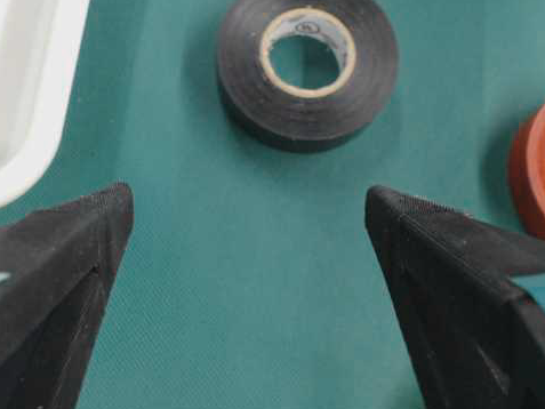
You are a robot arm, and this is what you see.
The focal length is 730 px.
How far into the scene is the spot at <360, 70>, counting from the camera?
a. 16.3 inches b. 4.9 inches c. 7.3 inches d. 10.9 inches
d.
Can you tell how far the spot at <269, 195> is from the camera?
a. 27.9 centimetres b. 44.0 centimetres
a.
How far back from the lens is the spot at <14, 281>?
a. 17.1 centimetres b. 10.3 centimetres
b.
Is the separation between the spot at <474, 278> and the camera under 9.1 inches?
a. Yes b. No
a.
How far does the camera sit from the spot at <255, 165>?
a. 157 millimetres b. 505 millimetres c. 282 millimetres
c.
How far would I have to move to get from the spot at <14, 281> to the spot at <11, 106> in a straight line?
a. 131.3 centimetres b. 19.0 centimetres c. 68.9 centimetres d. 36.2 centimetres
b.
